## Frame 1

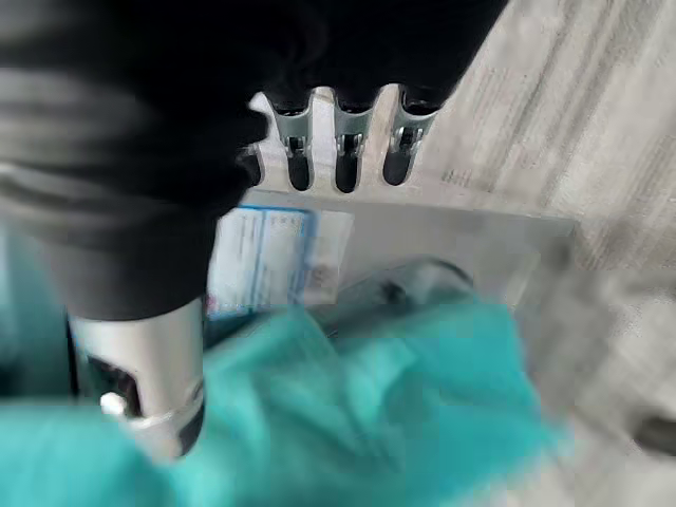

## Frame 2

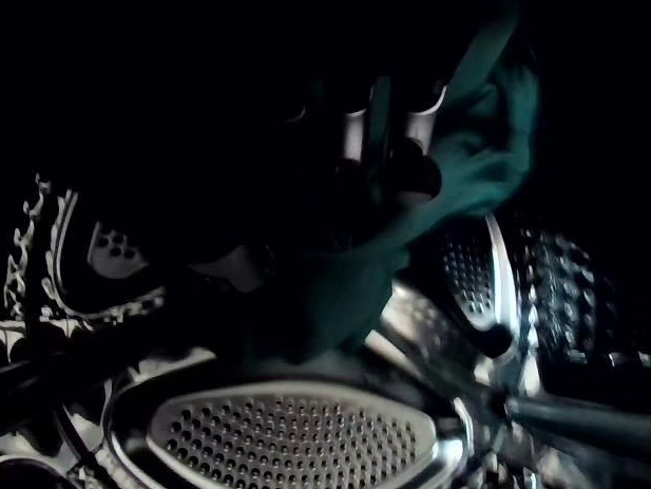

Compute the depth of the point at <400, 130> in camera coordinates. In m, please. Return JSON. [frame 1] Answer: {"result_m": 0.129}
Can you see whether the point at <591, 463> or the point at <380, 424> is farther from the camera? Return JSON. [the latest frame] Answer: {"result": "point at <380, 424>"}
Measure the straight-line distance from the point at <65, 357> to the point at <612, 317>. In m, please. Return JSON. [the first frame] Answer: {"result_m": 0.653}
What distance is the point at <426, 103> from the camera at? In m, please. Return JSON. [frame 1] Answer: {"result_m": 0.104}
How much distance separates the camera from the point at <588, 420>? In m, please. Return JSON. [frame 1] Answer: {"result_m": 0.524}
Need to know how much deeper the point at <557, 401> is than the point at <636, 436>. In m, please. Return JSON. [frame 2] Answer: {"result_m": 0.022}
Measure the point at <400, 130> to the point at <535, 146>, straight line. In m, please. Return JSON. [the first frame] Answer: {"result_m": 0.565}
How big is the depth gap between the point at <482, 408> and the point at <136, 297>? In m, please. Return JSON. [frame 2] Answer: {"result_m": 0.036}
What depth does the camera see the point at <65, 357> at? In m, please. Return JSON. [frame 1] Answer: {"result_m": 0.166}
